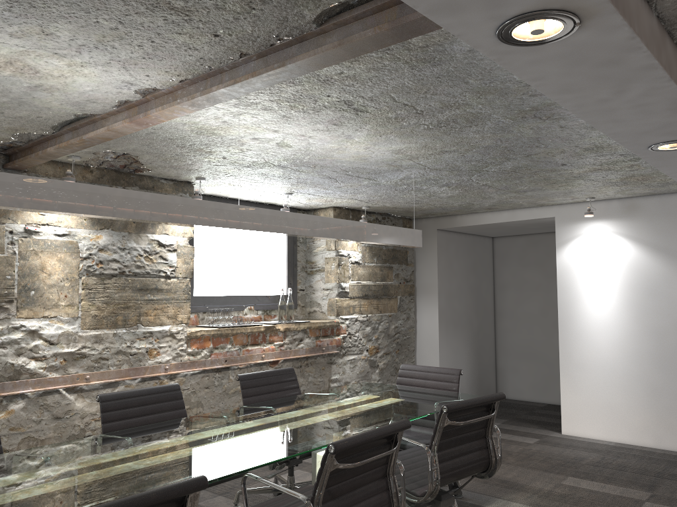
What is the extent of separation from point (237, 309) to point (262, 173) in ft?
4.93

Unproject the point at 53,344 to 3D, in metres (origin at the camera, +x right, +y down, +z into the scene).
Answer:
(-1.70, 0.54, 3.51)

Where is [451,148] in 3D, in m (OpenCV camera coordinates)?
(0.64, -0.60, 3.35)

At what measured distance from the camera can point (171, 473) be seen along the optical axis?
2.05m

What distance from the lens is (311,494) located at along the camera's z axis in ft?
8.32

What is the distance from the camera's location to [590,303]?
533cm

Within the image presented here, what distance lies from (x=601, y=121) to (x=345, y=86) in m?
1.03

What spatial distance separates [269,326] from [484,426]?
2302 mm

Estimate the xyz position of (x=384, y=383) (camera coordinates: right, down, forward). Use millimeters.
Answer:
(469, 1326, 5985)

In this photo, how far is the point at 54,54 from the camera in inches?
78.1

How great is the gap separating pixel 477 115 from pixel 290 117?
86 cm

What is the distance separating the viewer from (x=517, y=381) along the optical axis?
7.15 metres

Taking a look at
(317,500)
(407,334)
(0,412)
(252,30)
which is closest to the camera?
(252,30)

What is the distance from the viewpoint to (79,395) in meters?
3.63

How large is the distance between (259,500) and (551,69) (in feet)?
10.3

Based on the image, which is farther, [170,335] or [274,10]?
[170,335]

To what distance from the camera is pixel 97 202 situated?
216 cm

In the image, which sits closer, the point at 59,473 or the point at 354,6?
the point at 354,6

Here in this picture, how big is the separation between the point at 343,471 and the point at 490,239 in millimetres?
5697

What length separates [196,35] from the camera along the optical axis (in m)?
1.85

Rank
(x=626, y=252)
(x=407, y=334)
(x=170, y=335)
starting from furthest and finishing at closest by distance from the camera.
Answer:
(x=407, y=334)
(x=626, y=252)
(x=170, y=335)

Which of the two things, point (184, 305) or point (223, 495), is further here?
point (184, 305)

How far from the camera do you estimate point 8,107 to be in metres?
2.55
